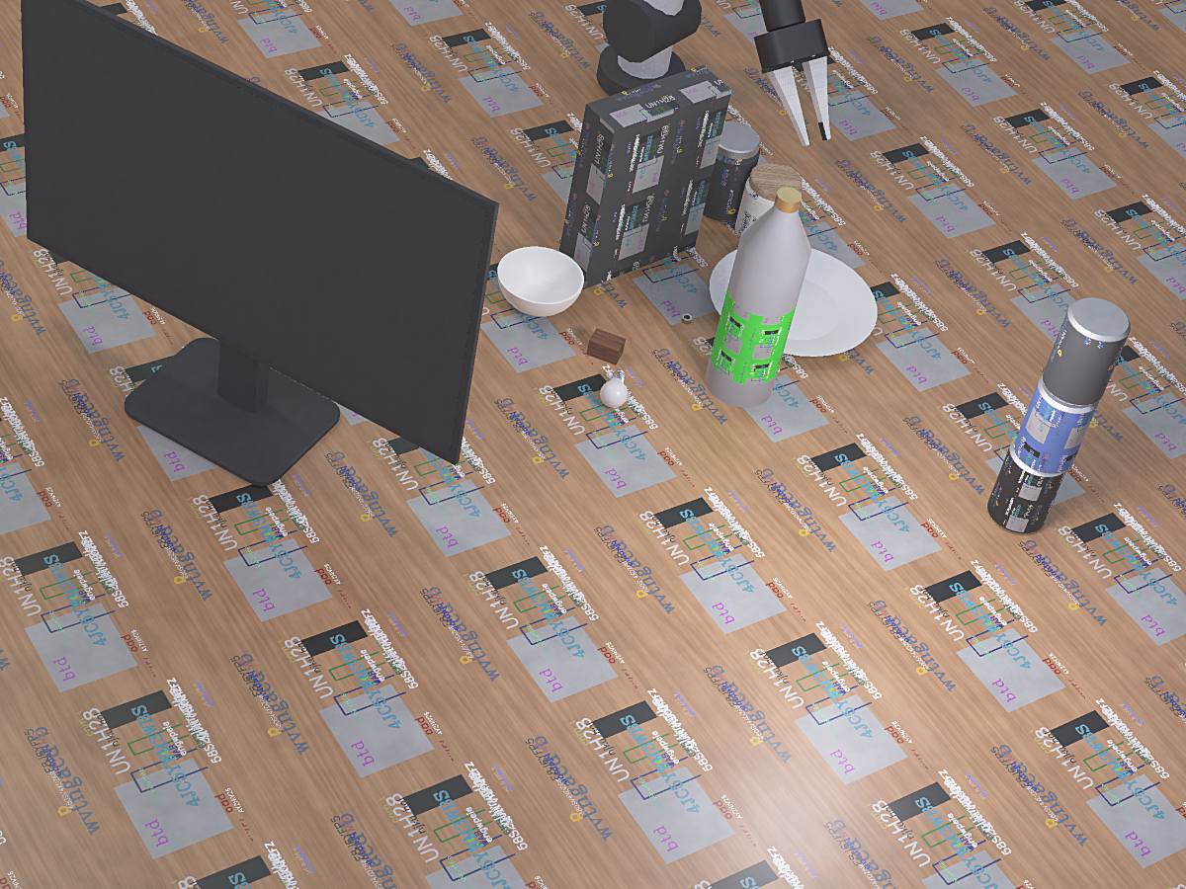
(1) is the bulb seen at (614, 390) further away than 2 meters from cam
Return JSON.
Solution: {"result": true}
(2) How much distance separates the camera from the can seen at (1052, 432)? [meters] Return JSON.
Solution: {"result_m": 2.72}
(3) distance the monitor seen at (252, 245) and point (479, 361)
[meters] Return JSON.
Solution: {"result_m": 0.42}
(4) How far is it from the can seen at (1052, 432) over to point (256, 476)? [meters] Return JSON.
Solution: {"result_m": 0.94}
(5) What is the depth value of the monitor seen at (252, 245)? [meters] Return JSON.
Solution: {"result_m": 2.59}
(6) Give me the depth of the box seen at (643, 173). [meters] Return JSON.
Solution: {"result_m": 2.96}
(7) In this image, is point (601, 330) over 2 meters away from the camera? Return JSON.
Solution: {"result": true}
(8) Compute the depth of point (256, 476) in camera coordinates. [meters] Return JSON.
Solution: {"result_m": 2.71}
